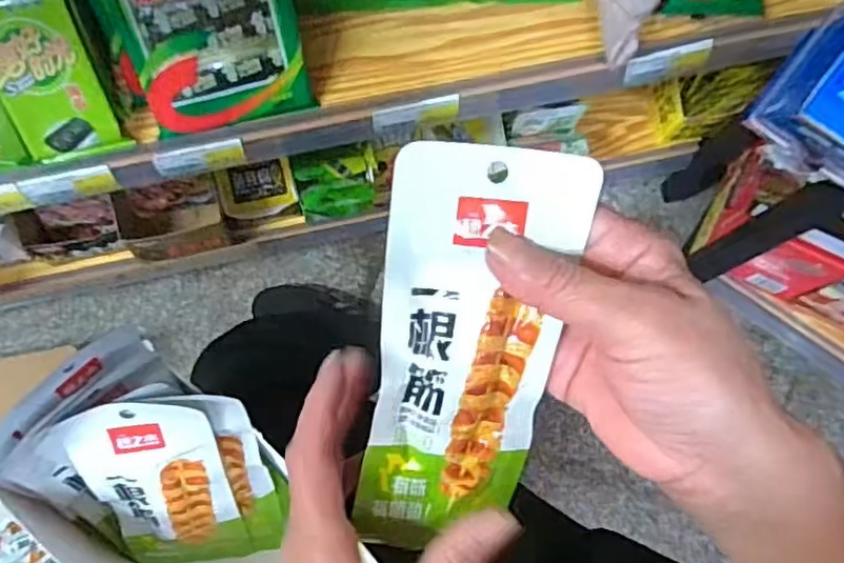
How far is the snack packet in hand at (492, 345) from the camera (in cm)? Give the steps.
Edge pixels: (464, 144), (418, 549)
Physical size ~ 16.3 cm
Apparent size = sqrt((464 - 418)**2 + (549 - 144)**2) = 408 px
Focal length ~ 670 px
Distance = focal length * physical size / apparent size = 670 * 16.3 / 408 = 26.8 cm
